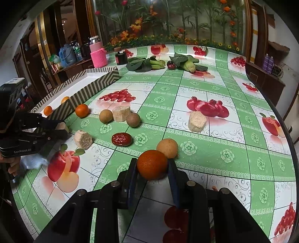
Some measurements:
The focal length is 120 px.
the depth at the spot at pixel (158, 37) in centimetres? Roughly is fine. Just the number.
93
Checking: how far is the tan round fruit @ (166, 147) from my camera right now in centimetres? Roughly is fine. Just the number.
13
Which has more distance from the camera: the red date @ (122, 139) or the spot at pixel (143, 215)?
red date @ (122, 139)
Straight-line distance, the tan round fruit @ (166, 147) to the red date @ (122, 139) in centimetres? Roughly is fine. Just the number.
6
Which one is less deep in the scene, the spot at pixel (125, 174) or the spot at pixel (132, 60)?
spot at pixel (125, 174)
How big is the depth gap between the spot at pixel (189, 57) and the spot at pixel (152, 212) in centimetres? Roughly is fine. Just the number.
23
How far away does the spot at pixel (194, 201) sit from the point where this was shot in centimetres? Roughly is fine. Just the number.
6
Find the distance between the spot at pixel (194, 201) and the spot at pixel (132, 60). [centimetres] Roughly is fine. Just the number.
43
